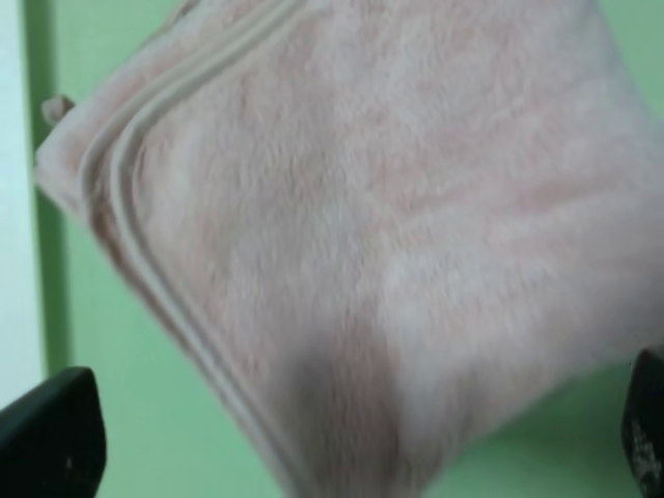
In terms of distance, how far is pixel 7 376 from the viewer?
0.893 feet

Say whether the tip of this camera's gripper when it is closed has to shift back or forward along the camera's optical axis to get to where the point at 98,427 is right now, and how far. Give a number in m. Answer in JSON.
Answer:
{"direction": "back", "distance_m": 0.023}

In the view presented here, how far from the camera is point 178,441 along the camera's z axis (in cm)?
26.8

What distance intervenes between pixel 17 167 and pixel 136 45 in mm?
71

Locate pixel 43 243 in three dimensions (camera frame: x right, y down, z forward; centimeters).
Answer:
(-12.1, -0.4, 26.2)

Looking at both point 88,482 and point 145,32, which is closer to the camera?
point 88,482

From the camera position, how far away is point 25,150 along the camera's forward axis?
0.847 feet

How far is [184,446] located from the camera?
0.27 metres

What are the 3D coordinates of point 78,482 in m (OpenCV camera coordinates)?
(-0.034, 0.031, 0.085)

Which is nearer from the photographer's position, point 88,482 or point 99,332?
point 88,482

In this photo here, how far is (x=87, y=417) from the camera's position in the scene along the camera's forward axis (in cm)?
10.1

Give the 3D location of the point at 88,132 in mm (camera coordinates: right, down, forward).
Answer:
(-97, -47, 248)

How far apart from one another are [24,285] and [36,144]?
5.9 centimetres

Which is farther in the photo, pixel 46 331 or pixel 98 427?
pixel 46 331

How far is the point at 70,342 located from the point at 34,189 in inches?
2.58

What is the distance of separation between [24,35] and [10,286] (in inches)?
4.02

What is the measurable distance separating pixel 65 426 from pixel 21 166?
0.642 ft

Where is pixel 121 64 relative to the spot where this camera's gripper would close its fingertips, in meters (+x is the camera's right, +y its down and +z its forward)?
(-0.087, -0.104, 0.124)

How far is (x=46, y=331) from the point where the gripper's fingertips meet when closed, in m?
0.19

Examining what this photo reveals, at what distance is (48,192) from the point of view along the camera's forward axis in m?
0.26

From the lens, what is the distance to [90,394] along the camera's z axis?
4.06 inches

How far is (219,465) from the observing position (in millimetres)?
270

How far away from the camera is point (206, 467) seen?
0.27 metres

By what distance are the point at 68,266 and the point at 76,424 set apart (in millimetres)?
182
